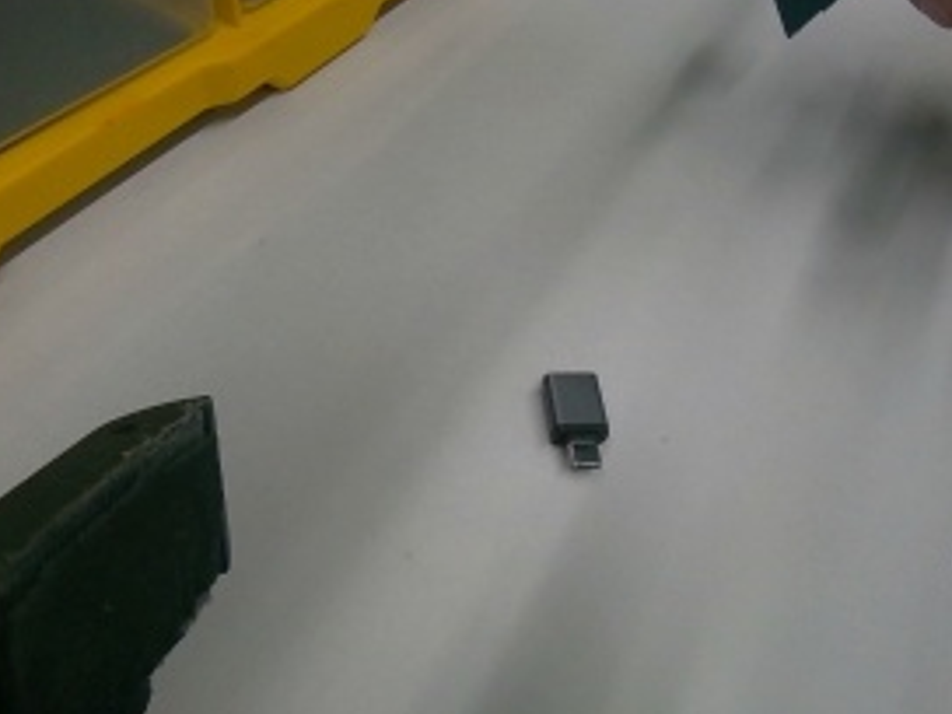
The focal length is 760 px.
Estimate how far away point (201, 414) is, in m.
0.084
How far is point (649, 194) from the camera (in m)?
0.264
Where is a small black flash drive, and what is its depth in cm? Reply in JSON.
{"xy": [572, 393], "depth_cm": 19.7}
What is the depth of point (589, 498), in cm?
18.8
